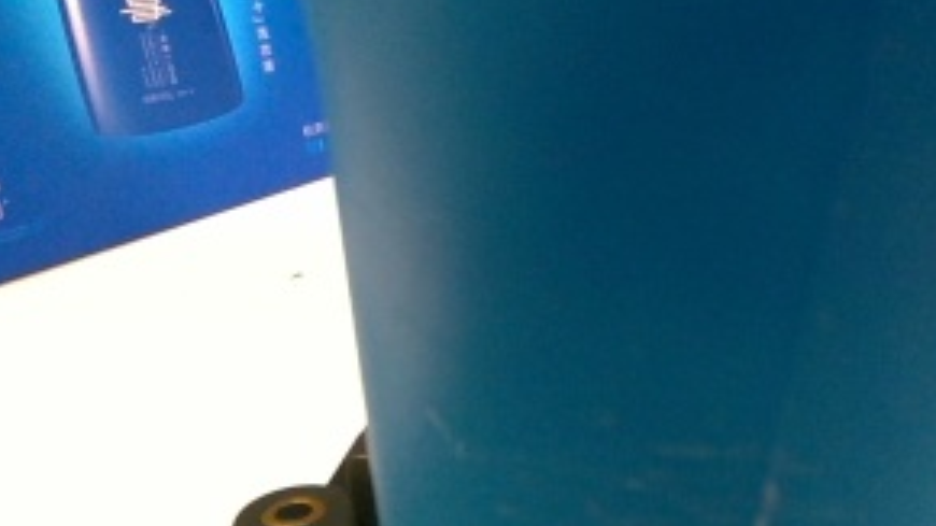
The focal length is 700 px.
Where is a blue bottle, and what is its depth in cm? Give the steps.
Position in the image: (140, 4)
Opposite edges: (76, 55), (220, 19)
Size in pixels = √((220 − 76)² + (55 − 19)²) = 148 px
Physical size ≈ 6.1 cm
Depth = focal length × physical size / size in pixels = 700 × 6.1 / 148 = 28.9 cm
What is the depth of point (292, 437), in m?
0.215
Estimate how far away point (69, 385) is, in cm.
23.2
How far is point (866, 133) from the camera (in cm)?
3.9
